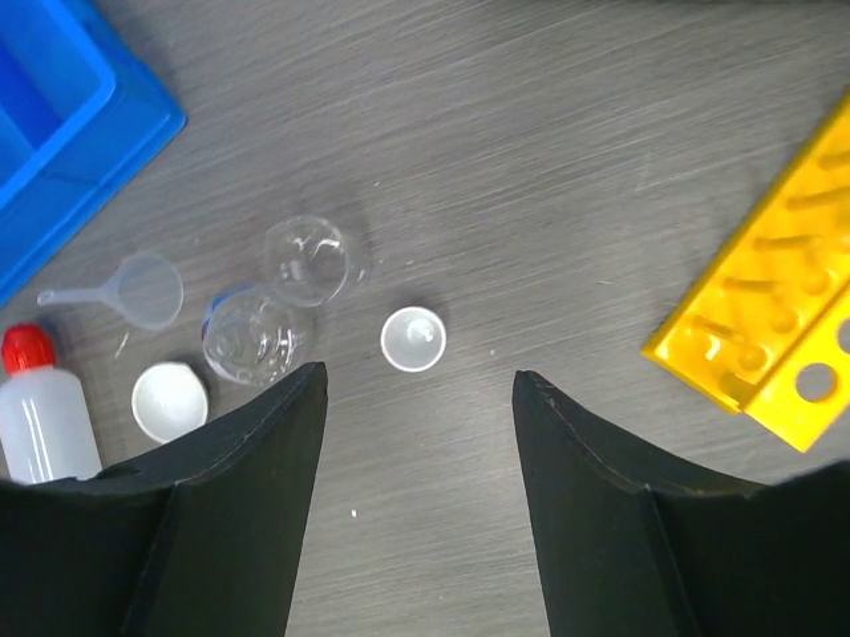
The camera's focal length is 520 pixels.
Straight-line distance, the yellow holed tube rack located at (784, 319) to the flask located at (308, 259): 12.5 inches.
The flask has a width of 3.0 inches.
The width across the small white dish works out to 1.8 inches.
